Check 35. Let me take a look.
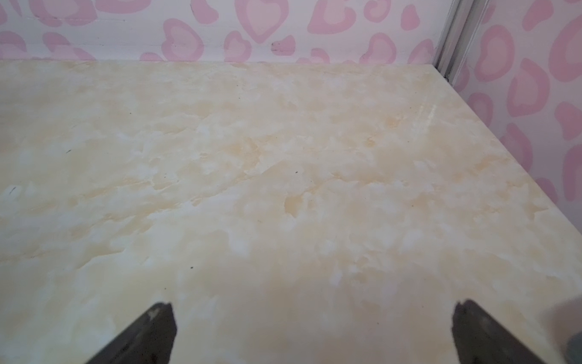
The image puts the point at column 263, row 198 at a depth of 9.8 inches.
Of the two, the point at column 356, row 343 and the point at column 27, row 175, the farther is the point at column 27, row 175.
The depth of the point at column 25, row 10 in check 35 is 14.8 inches.
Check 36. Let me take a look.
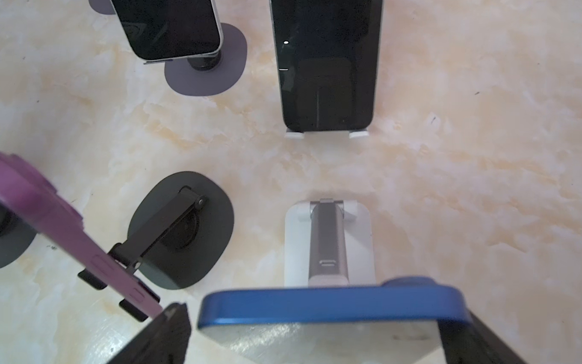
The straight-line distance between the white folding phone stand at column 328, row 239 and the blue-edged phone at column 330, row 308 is 4.2 inches.
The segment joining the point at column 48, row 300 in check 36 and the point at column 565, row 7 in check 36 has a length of 20.3 inches.
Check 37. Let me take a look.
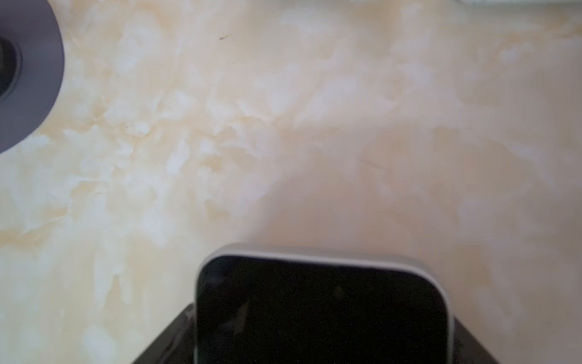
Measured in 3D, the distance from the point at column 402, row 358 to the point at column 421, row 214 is 1.7 inches.
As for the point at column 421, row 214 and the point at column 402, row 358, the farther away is the point at column 421, row 214.
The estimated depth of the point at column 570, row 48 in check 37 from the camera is 3.5 inches.
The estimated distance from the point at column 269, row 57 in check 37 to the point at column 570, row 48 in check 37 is 4.4 inches.
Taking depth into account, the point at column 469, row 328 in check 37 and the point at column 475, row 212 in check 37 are 1.4 inches apart.
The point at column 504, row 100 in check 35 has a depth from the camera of 13.9 inches.
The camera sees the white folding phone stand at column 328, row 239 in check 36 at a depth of 7.0 inches.
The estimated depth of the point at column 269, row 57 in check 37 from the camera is 4.7 inches.
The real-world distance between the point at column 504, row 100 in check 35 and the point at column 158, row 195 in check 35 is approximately 16.5 inches.
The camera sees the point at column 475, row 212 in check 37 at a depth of 3.8 inches.
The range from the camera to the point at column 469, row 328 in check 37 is 3.8 inches.
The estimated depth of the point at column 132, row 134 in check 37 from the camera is 5.3 inches.
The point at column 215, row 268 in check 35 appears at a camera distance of 8.2 inches.
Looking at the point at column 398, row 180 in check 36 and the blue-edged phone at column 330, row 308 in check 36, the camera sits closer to the blue-edged phone at column 330, row 308 in check 36.
